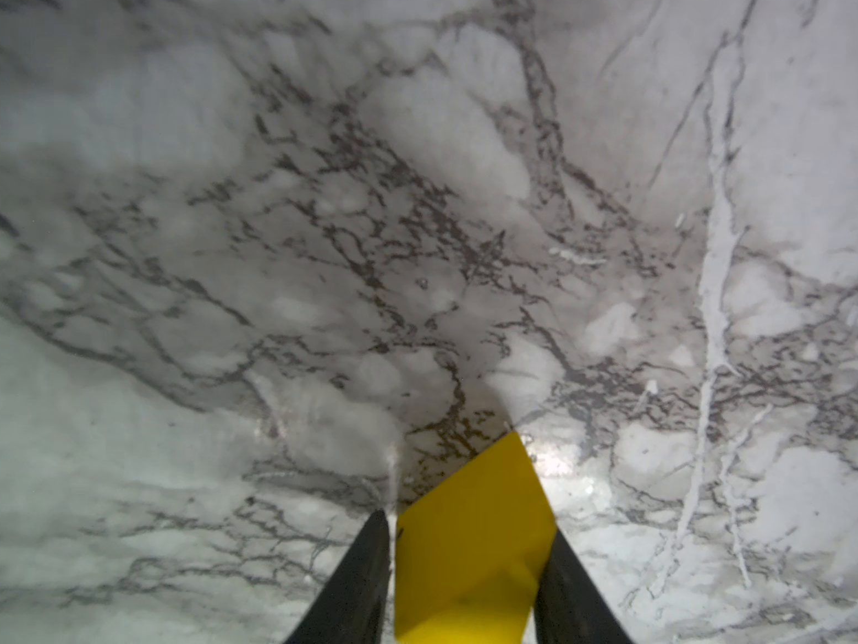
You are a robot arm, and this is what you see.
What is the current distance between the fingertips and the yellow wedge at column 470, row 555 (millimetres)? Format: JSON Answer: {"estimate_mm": 13}
